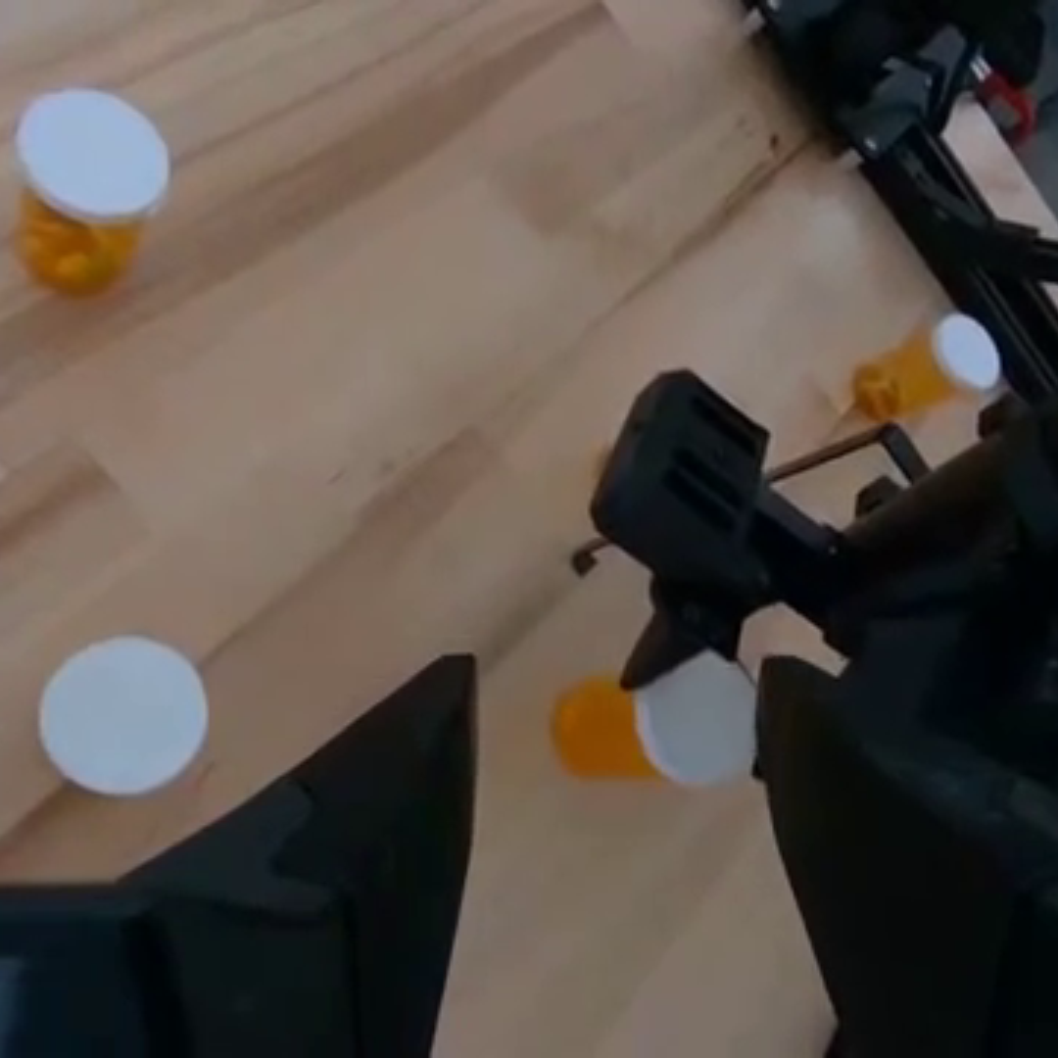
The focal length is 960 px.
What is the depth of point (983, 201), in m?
0.670
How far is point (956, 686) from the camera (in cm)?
21.6
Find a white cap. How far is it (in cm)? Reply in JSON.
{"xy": [89, 145], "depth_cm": 30.9}
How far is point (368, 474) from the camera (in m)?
0.406
